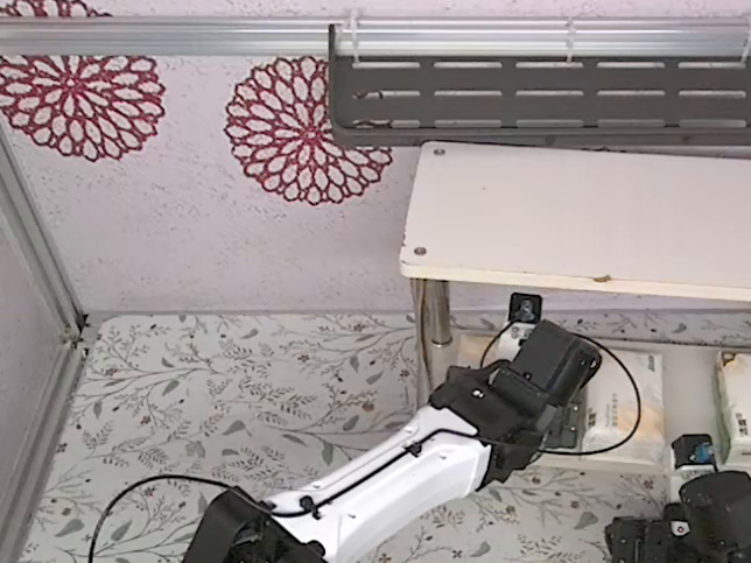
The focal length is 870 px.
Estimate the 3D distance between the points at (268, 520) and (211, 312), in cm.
76.9
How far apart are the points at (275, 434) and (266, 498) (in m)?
0.10
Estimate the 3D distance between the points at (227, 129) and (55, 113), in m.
0.20
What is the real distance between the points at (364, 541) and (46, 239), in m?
0.82
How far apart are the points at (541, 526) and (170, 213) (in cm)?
63.2
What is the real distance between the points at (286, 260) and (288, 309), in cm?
8.1
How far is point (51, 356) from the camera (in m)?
1.26
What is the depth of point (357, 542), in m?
0.57
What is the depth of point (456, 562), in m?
0.99
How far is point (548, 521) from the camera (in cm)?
102.9
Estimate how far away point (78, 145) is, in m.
1.07
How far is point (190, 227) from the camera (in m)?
1.17
